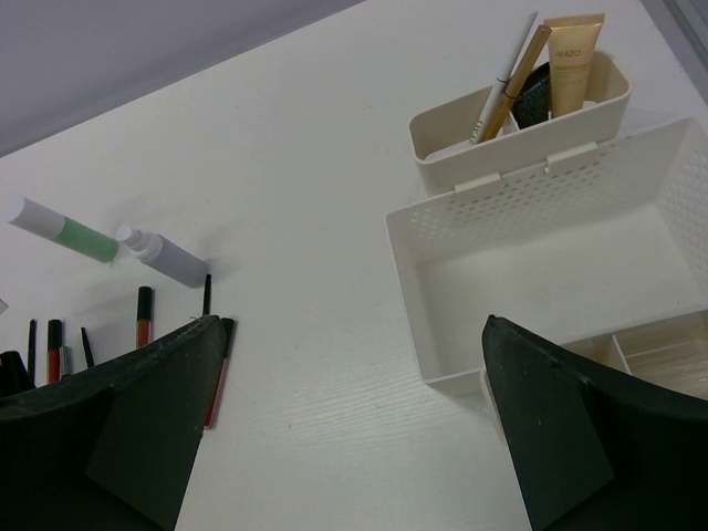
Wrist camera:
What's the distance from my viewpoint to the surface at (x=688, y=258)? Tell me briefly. Close to 31.0 cm.
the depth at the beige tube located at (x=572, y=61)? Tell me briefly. Around 24.7 cm.
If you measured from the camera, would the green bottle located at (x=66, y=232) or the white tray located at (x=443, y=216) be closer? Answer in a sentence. I'd say the white tray.
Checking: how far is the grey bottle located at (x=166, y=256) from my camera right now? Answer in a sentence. That's 40.9 cm.
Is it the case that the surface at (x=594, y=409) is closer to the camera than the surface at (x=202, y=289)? yes
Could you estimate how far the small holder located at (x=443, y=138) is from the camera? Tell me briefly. Estimated at 30.5 cm.
